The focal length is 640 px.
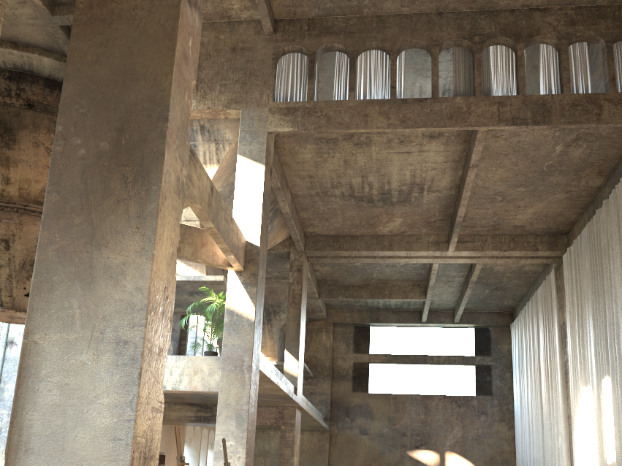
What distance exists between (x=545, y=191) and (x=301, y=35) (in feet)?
24.8

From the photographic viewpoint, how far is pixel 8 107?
8107 millimetres

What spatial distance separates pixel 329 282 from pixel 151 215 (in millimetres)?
19879

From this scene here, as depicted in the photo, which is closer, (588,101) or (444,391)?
(588,101)

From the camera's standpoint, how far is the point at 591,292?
16535 mm

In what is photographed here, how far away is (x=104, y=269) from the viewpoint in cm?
560

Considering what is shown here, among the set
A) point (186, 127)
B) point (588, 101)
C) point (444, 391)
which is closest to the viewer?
point (186, 127)

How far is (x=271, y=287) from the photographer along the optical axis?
24.5 m

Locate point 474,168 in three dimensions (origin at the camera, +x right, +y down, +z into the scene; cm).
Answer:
(376, -146, 1506)

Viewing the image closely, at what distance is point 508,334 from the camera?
28.2 metres

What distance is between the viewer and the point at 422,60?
19.4 m

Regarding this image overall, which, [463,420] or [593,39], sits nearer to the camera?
[593,39]

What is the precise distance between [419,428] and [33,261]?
22095mm

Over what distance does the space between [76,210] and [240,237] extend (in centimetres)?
674

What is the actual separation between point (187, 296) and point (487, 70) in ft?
29.1

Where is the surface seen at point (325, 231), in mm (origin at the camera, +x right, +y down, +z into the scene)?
(462, -18, 20511)

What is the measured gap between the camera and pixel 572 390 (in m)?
18.0

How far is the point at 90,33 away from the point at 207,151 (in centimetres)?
831

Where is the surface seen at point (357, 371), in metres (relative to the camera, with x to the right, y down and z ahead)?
(2.08, 6.22, 28.41)

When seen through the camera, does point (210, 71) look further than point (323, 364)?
No

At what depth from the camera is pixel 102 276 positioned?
5.59 metres

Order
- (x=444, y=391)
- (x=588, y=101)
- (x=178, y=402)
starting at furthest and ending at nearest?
(x=444, y=391)
(x=178, y=402)
(x=588, y=101)

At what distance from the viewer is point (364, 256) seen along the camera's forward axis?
69.2 feet
